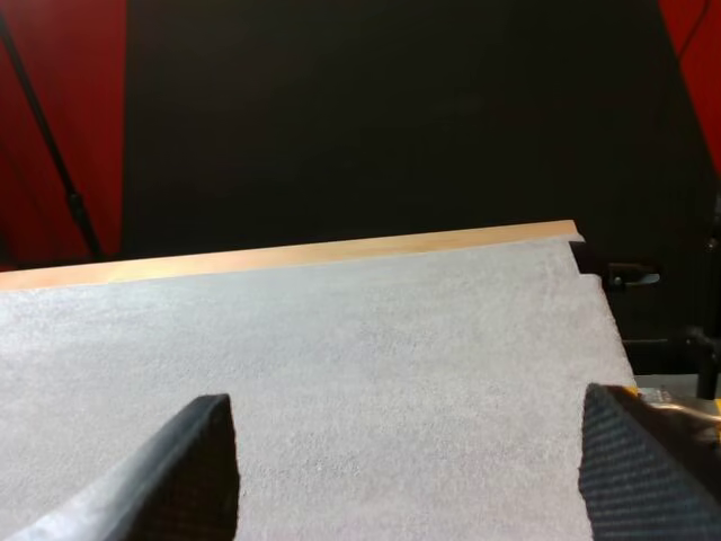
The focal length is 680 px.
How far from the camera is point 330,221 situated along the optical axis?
4.960ft

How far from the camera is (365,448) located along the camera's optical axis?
1.985 ft

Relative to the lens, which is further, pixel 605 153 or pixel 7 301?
pixel 605 153

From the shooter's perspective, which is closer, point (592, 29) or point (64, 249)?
point (592, 29)

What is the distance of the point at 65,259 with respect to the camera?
1.59 metres

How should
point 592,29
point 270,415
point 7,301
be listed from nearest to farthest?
point 270,415 < point 7,301 < point 592,29

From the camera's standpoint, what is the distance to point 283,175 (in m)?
1.47

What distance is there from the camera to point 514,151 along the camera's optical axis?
141.3 centimetres

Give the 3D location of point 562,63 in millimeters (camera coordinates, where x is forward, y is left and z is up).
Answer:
(1331, -374, 419)

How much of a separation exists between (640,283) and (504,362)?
24.6 cm

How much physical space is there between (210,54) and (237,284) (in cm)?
67.7

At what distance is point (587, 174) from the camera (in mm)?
1427

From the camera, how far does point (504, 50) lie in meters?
1.32

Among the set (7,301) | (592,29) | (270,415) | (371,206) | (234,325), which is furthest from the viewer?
(371,206)

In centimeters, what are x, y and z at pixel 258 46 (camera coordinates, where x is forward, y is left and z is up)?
(134.7, 21.4, 45.8)

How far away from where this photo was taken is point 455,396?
64.4 centimetres

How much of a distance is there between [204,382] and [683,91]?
3.623 feet

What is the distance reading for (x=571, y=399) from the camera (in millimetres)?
619

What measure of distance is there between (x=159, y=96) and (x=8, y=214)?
1.516 ft

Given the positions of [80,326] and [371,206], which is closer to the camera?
[80,326]

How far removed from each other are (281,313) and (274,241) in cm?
75.7

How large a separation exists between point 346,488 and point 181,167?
42.13 inches

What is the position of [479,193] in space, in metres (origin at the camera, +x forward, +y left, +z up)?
(1.461, -0.236, 0.187)
